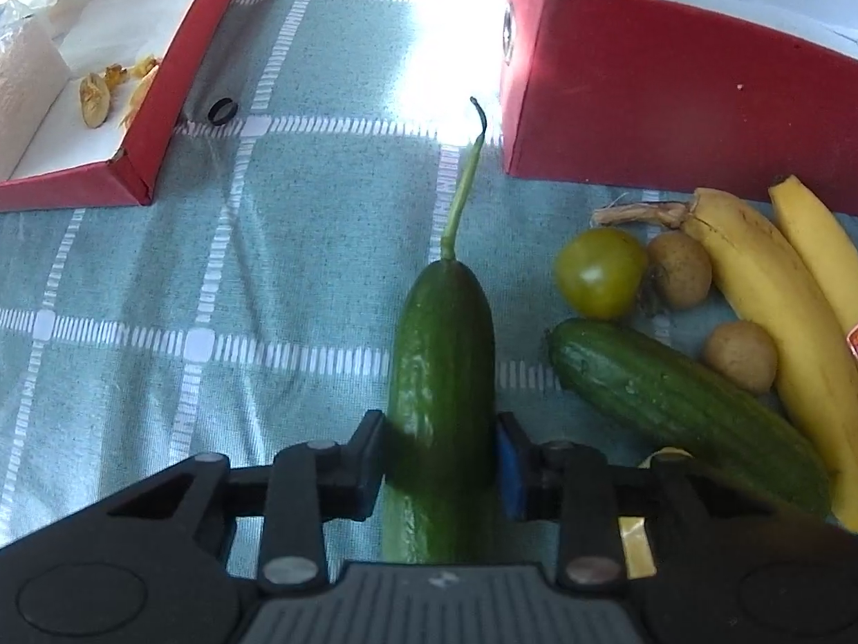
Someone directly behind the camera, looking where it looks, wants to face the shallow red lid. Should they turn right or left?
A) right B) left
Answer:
B)
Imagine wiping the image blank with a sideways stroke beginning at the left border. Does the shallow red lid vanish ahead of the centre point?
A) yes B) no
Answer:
A)
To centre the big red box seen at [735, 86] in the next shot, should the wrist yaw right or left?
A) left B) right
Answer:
B)
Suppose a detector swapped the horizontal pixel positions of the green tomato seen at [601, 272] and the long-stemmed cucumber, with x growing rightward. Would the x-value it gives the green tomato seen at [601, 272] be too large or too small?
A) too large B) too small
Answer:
B)
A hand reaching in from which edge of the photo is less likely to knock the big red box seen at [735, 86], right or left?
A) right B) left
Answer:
B)
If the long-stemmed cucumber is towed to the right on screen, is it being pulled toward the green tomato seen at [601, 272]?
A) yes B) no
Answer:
A)
